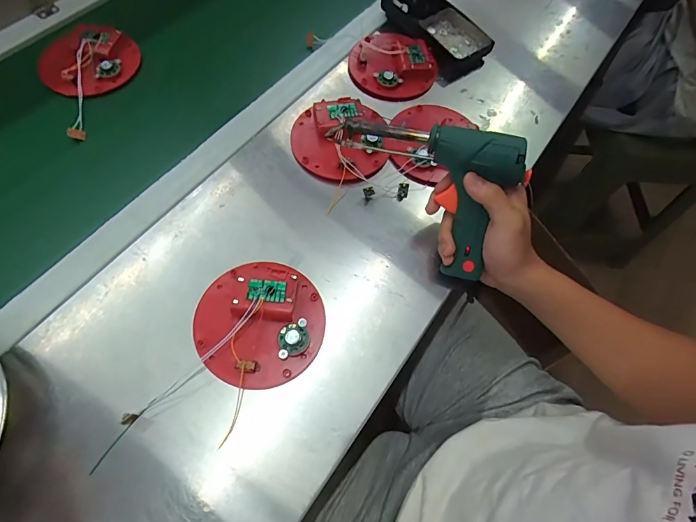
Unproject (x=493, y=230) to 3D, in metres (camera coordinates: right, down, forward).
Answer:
(0.136, -0.028, 0.367)

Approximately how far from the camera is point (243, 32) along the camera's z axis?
1260 millimetres

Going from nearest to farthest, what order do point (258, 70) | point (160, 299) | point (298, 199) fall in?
point (160, 299), point (298, 199), point (258, 70)

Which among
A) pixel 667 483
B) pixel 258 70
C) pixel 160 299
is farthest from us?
pixel 258 70

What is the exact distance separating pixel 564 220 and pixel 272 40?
3.530 feet

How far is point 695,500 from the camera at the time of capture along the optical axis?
21.6 centimetres

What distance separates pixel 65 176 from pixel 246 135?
0.805 ft

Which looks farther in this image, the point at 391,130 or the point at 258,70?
the point at 258,70

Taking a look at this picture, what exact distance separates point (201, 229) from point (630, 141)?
0.984 meters

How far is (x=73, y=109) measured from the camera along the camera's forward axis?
1.661 feet

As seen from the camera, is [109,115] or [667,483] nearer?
[667,483]

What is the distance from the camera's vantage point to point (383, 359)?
0.378m

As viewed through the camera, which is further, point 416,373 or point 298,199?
point 416,373

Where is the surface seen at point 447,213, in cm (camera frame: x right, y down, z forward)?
(10.1, -4.8, 40.0)

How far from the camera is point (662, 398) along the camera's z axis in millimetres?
370

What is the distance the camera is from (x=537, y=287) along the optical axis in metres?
0.386

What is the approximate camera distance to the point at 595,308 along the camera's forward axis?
38.2cm

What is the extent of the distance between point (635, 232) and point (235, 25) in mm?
1390

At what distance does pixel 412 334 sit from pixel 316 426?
12.4 centimetres

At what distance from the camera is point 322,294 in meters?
0.399

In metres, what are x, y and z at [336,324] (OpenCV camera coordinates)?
(-0.012, 0.062, 0.387)

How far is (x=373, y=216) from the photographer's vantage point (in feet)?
1.466

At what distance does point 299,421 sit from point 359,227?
0.206 m
